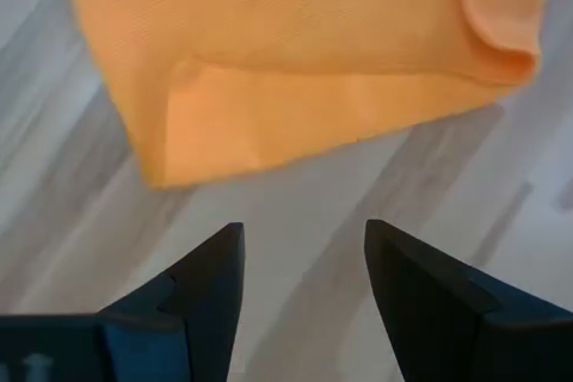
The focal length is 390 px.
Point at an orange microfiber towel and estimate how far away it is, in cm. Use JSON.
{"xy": [278, 54], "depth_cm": 23.2}
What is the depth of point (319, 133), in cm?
23.4
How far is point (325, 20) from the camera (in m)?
0.23
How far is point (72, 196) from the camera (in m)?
0.22
